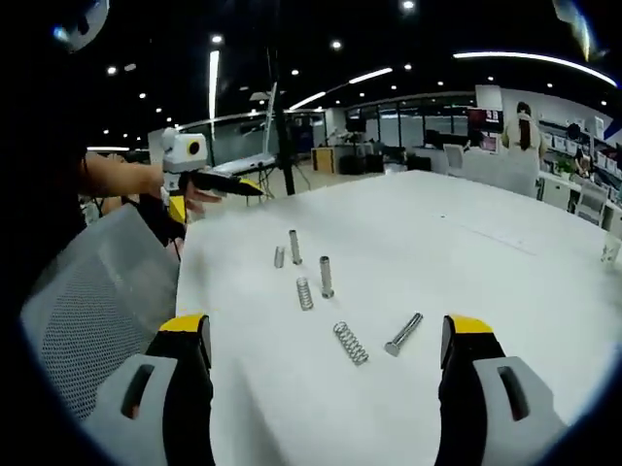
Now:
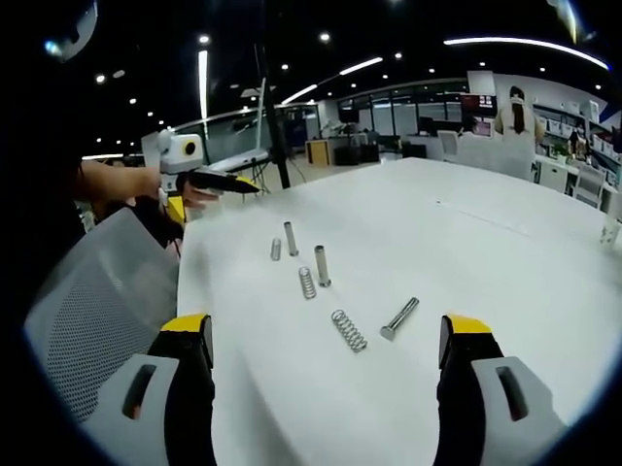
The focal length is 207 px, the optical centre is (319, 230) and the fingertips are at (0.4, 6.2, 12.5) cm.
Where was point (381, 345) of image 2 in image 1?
[384, 359]
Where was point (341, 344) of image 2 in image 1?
[342, 356]
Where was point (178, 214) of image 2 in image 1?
[179, 214]
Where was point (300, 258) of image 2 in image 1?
[304, 267]
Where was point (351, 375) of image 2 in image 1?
[351, 387]
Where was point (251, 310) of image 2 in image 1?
[251, 317]
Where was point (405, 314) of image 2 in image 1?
[410, 330]
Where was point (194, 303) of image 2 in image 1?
[193, 304]
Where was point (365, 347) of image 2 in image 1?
[367, 360]
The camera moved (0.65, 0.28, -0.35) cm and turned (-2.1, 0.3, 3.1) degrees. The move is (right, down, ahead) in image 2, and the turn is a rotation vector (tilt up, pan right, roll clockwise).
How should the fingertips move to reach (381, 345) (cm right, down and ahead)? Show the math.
Same point in image 1: (384, 359)
Lens distortion: too large to triangulate
Depth ≈ 17.1 cm
Right of the camera ≈ 6.0 cm
Down from the camera ≈ 11.2 cm
Offset = (right, down, depth) - fingertips = (6.0, 11.2, 17.1) - (0.4, 6.2, 12.5) = (5.6, 5.0, 4.6) cm
Would the fingertips close on that exact spot? no
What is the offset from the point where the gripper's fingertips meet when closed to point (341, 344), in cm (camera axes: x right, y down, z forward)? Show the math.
Same point in image 1: (342, 356)
Lens distortion: too large to triangulate
Depth ≈ 18.1 cm
Right of the camera ≈ 2.2 cm
Down from the camera ≈ 11.3 cm
Offset = (right, down, depth) - fingertips = (2.2, 11.3, 18.1) - (0.4, 6.2, 12.5) = (1.8, 5.1, 5.6) cm
Would the fingertips close on that exact spot? no
